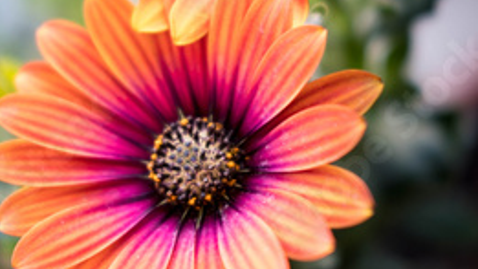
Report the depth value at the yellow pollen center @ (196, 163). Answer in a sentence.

The yellow pollen center @ (196, 163) is at a depth of 0.251 m.

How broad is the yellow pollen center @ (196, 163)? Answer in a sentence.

A grasp on the yellow pollen center @ (196, 163) requires a jaw opening of about 0.016 m.

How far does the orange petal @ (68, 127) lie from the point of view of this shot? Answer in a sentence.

The image puts the orange petal @ (68, 127) at a depth of 0.247 m.

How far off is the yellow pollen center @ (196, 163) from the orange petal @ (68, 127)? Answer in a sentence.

The actual distance between the orange petal @ (68, 127) and the yellow pollen center @ (196, 163) is close to 0.022 m.

